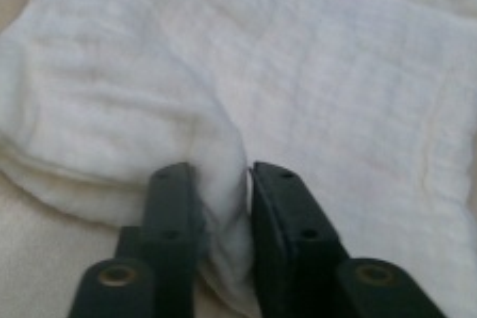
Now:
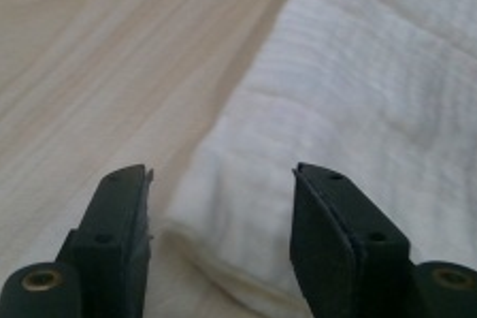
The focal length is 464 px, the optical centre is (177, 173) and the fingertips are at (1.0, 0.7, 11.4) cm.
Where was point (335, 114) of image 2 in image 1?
out of view
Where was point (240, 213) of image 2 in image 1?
[49, 103]
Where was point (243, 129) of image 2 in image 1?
[47, 11]
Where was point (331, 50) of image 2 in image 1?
out of view
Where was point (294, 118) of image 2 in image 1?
out of view
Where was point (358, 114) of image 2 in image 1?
out of view
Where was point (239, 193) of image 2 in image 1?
[46, 81]
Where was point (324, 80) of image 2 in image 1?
out of view
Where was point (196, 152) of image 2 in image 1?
out of view
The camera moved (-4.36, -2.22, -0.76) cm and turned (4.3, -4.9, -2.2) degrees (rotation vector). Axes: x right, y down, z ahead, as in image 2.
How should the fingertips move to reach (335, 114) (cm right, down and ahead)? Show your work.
Match in image 1: out of view, so can't triangulate
Depth by eye ≈ 14.3 cm
Right of the camera = (x - centre x) * depth / focal length = (335 - 177) * 14.3 / 464 = 4.9 cm
Down from the camera = (y - centre y) * depth / focal length = (114 - 173) * 14.3 / 464 = -1.8 cm
From the fingertips = (right, down, depth) - fingertips = (4.9, -1.8, 14.3) - (1.0, 0.7, 11.4) = (3.9, -2.5, 2.9) cm
Between the fingers? no
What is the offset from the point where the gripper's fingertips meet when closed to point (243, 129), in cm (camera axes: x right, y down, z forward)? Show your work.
Match in image 1: (47, 11)
Lens distortion: small
Corrected for the turn = (47, 11) rotated by (-4.3, 4.9, 2.2) degrees = (97, 48)
Disparity in x = 97 - 243 = -146 px
Pixels from centre = 97 - 177 = -80 px
Depth = (focal length * move right - pixels from centre * move ahead) / disparity = (464 * (-4.36) - (-80) * (-0.76)) / (-146) = (-2023.04 - 60.8) / (-146) = -2083.84 / (-146) = 14.3 cm
Right of the camera = (x - centre x) * depth / focal length = (243 - 177) * 14.3 / 464 = 2.0 cm
Down from the camera = (y - centre y) * depth / focal length = (129 - 173) * 14.3 / 464 = -1.4 cm
From the fingertips = (right, down, depth) - fingertips = (2.0, -1.4, 14.3) - (1.0, 0.7, 11.4) = (1.0, -2.1, 2.9) cm
Between the fingers? no
